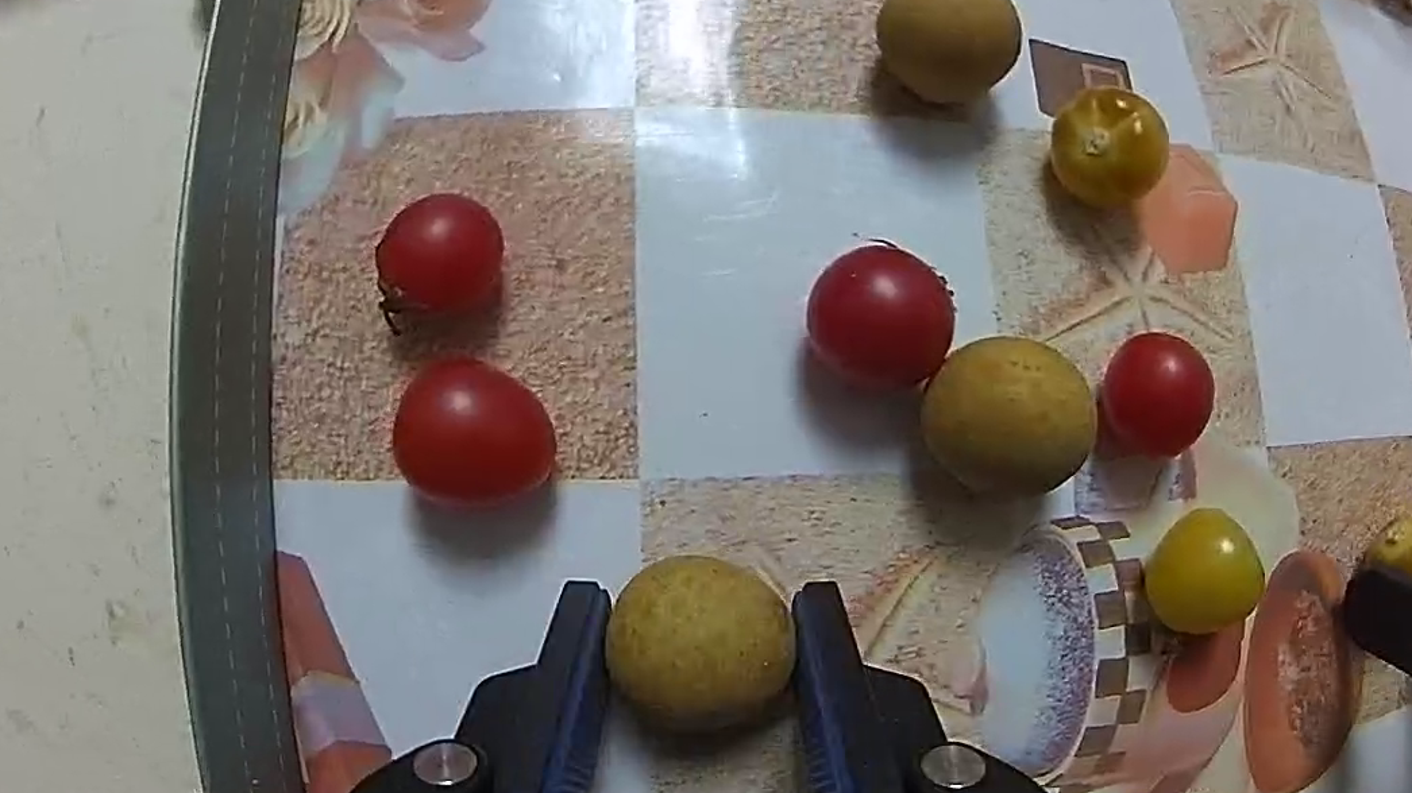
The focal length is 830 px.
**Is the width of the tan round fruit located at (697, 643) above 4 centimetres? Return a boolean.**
False

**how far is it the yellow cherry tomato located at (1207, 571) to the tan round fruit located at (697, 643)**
8.7 centimetres

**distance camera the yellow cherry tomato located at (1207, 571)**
12.0 centimetres

